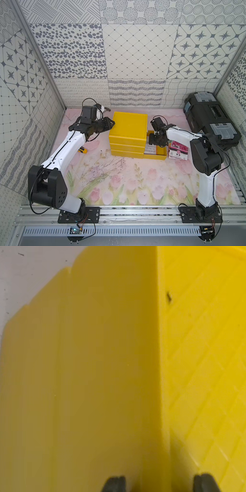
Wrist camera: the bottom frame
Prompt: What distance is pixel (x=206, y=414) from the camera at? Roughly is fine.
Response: 11 centimeters

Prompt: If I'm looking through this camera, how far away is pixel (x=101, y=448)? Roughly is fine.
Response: 12 centimeters

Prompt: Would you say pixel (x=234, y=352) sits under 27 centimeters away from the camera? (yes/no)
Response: yes

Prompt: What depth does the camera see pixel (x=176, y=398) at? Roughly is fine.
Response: 10 centimeters

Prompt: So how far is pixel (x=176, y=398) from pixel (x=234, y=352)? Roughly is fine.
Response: 3 centimeters

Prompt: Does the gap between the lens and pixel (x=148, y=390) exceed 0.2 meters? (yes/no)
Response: no

